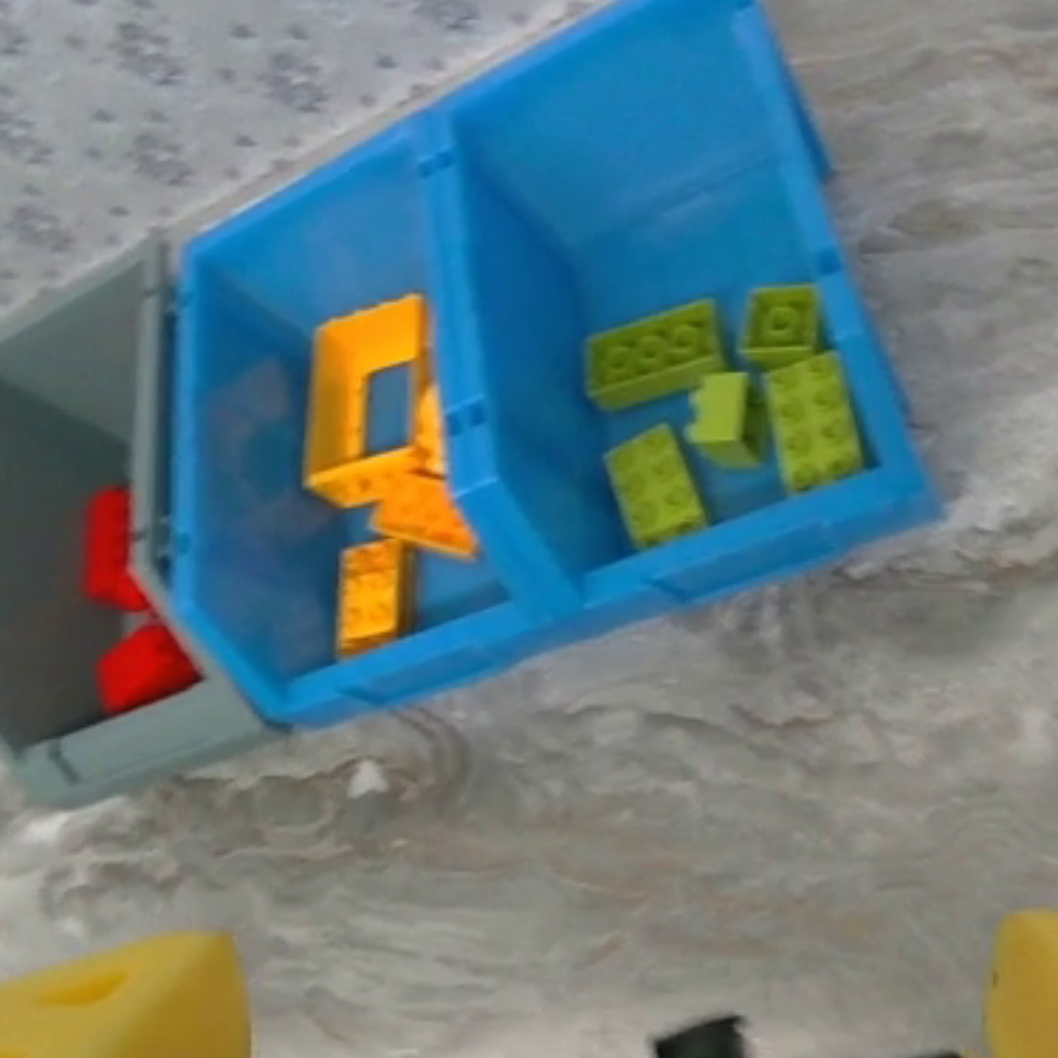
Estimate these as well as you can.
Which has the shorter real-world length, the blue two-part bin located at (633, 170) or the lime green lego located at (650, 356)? the lime green lego
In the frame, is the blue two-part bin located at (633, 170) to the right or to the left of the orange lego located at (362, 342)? right
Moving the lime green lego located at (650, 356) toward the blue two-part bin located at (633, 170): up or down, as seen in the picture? up
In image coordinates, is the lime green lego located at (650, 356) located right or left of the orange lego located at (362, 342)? right
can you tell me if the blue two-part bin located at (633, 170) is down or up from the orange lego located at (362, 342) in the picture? up
